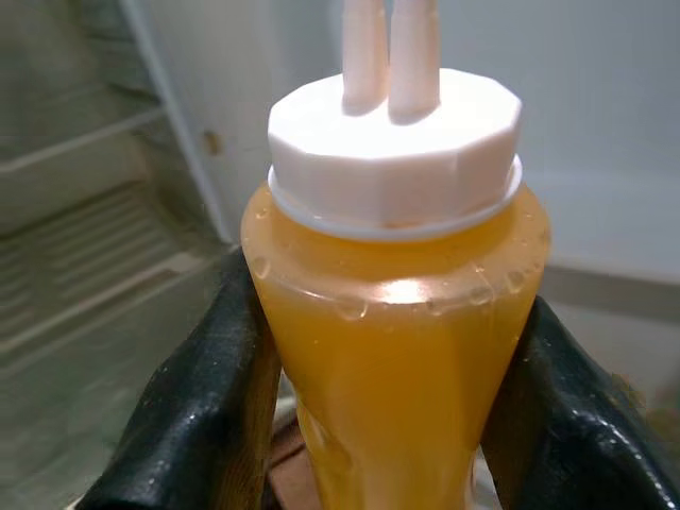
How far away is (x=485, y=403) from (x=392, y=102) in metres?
0.049

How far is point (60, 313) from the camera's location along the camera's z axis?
0.442 meters

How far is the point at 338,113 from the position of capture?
2.43 inches

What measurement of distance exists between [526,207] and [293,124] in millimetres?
39

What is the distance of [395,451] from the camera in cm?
6.9

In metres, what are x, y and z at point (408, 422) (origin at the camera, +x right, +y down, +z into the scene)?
(0.011, 0.026, 0.065)

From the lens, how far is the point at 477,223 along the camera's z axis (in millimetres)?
59

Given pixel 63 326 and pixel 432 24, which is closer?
pixel 432 24

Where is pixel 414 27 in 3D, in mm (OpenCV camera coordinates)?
(10, -30, 56)

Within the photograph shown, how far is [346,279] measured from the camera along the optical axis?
0.184ft

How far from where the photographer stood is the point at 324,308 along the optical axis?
57 mm

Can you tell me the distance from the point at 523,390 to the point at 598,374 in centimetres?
1.1

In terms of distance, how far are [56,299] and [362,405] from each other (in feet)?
1.659

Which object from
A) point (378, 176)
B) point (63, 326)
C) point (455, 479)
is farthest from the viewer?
point (63, 326)

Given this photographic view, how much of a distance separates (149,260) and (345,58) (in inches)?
18.98

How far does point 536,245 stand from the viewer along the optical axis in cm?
6.3

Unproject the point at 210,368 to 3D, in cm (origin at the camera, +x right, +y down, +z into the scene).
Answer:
(-1.8, 1.6, 5.9)

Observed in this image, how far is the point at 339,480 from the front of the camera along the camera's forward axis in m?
0.080

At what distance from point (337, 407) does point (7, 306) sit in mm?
538

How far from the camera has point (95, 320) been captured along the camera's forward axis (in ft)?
1.517

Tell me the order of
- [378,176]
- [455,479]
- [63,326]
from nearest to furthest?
[378,176], [455,479], [63,326]

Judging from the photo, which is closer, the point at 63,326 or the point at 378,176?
the point at 378,176
